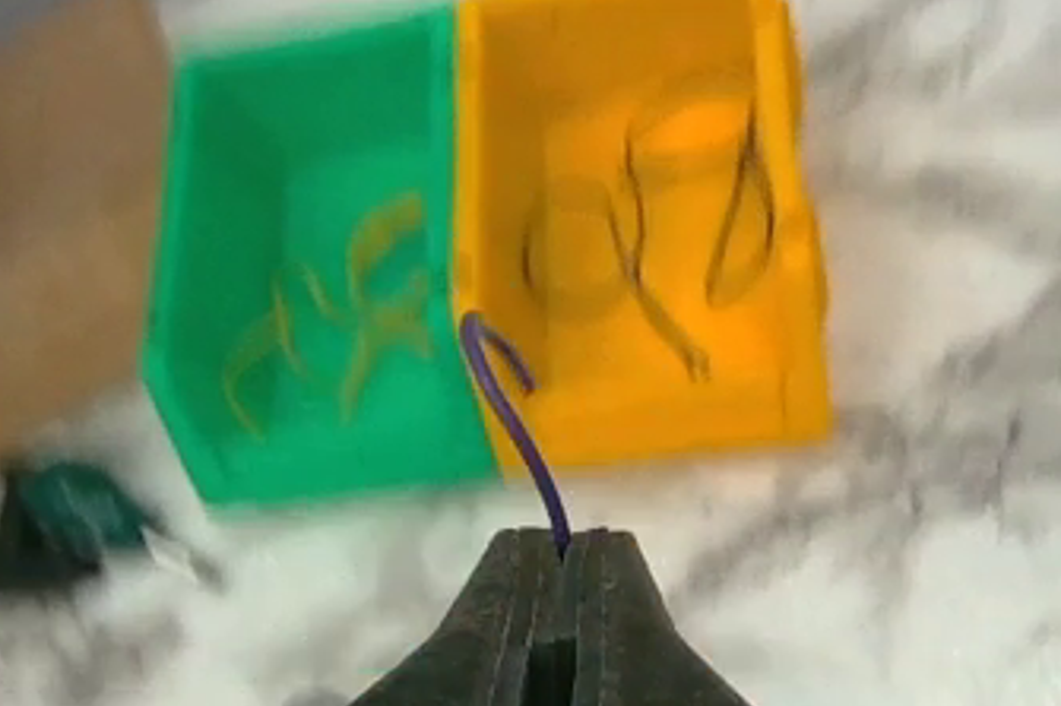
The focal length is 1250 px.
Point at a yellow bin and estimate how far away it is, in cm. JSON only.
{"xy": [635, 223], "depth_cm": 50.2}
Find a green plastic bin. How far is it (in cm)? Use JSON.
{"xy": [305, 137], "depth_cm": 52.6}
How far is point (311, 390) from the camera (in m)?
0.51
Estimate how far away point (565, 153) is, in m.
0.52
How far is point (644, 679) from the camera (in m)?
0.10
